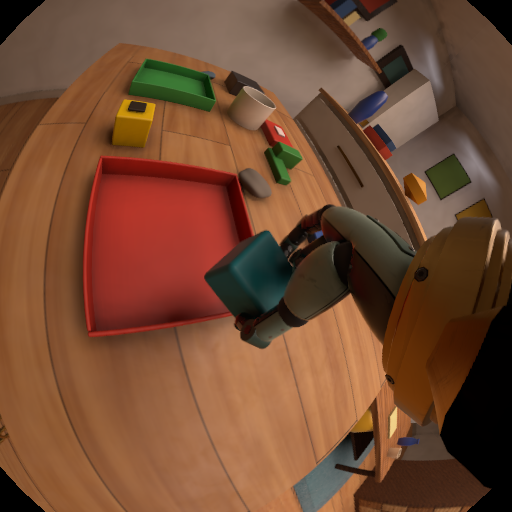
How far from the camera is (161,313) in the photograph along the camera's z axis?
16.6cm

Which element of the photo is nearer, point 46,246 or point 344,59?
point 46,246

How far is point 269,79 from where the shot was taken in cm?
147.7

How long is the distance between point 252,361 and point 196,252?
137 millimetres

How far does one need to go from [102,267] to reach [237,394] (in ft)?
0.610

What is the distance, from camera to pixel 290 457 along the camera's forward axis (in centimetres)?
16.7

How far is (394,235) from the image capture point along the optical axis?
6.3 cm

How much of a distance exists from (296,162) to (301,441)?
20.12 inches

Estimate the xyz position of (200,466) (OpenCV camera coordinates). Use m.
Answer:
(-0.057, 0.215, 0.116)

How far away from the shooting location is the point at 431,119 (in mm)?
1548

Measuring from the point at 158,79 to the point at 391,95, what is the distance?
2.588m

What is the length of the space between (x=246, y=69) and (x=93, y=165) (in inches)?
80.25

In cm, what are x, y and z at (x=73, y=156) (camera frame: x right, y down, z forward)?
(-22.9, -12.5, 15.3)

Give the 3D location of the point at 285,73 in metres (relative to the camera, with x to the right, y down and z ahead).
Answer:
(0.301, -1.865, 1.421)

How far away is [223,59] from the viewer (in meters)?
1.164

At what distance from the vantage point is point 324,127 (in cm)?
121.3

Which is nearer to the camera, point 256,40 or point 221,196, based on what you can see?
point 221,196

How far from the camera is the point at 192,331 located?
0.181m

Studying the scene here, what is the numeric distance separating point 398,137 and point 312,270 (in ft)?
10.610

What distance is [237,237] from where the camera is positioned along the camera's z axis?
0.253 meters

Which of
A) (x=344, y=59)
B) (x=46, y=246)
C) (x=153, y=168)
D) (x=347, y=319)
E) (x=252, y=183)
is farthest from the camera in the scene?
(x=344, y=59)

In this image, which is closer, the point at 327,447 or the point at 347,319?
the point at 327,447

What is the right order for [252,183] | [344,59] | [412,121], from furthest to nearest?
[412,121] → [344,59] → [252,183]
